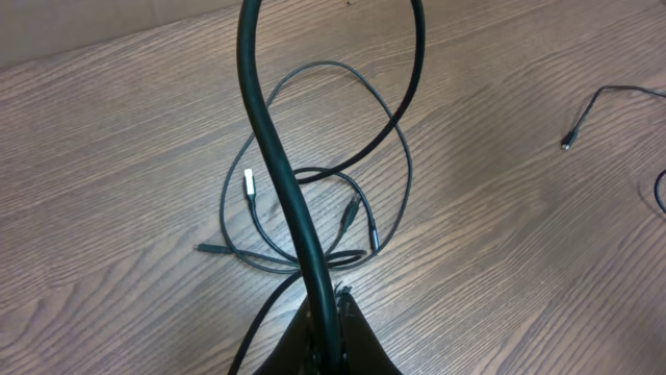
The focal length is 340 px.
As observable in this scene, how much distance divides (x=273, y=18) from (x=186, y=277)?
354 mm

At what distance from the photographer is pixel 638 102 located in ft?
1.846

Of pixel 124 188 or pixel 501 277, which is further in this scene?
pixel 501 277

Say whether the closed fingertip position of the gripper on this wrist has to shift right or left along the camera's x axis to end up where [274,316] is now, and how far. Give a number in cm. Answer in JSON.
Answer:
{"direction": "left", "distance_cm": 6.1}

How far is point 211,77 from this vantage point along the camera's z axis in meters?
0.418

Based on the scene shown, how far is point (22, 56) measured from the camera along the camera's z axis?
372mm

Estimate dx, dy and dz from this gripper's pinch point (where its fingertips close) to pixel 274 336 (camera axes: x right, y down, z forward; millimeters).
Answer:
(-60, 117, 245)

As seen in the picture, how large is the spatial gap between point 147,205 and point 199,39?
22.4cm

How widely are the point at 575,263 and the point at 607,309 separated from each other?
66 millimetres

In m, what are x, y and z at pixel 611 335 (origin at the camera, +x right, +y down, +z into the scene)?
(0.346, 0.185, 0.418)

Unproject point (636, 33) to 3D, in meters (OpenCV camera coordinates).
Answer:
(0.558, -0.285, 0.620)

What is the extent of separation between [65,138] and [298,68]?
0.911 ft

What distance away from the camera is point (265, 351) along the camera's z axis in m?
0.335

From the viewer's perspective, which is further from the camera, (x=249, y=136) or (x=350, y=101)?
(x=350, y=101)

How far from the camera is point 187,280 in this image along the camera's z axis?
13.42 inches

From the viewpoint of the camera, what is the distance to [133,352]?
31.2 centimetres

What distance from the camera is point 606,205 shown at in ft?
1.576

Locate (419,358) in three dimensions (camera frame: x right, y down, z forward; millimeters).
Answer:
(92, 184, 363)

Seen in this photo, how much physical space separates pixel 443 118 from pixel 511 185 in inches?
5.11

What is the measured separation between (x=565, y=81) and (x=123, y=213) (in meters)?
0.655

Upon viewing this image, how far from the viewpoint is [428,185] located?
43.1cm

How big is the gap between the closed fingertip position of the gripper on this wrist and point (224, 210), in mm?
299

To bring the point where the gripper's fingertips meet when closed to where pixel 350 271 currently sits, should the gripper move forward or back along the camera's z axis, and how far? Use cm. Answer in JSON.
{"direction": "forward", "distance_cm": 28.2}

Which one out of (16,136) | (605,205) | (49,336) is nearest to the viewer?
(49,336)

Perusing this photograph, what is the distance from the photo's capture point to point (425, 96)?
47.5 cm

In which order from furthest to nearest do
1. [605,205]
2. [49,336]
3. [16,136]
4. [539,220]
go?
[605,205]
[539,220]
[16,136]
[49,336]

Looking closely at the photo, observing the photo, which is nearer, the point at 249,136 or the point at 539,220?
the point at 249,136
